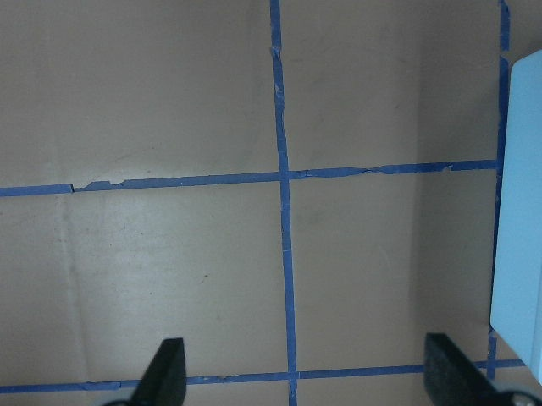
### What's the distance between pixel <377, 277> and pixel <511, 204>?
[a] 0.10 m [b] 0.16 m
b

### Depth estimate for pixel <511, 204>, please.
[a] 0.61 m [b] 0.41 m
b

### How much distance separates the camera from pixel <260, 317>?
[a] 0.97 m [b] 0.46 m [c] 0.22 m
b

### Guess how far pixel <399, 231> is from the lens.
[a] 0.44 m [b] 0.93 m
a

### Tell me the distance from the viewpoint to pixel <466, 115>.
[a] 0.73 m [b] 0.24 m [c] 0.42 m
c

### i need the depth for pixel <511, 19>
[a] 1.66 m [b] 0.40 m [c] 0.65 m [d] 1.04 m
b

